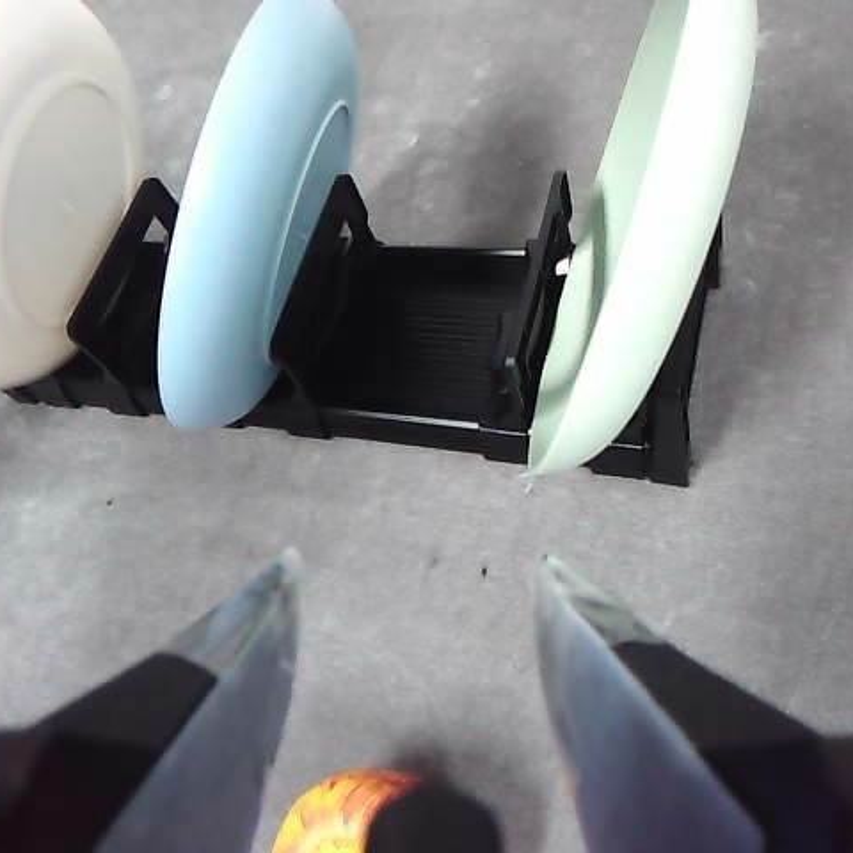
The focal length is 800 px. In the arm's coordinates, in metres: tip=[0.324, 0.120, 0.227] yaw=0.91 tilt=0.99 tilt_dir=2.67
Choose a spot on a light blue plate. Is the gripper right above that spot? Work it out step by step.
Light blue plate: at (272, 150)
Going straight down, the gripper lands at: (567, 797)
Offset right in the picture ≈ -0.063 m
Offset up in the picture ≈ 0.183 m
Picture right, in the arm's axes = (cos(yaw), sin(yaw)) = (cos(0.91), sin(0.91)) = (0.614, 0.790)
Picture up, in the arm's axes = (-sin(yaw), cos(yaw)) = (-0.790, 0.614)
Move = offset right × picture right + offset up × picture up = -0.063 × (0.614, 0.790) + 0.183 × (-0.790, 0.614) = (-0.183, 0.063) m
New position = tip + move = (0.324, 0.120) + (-0.183, 0.063) = (0.141, 0.183) m
Length of the move = √((-0.183)² + 0.063²) = 0.194 m
Lined up (within 0.02 m)? 0.194 ≥ 0.02, so no
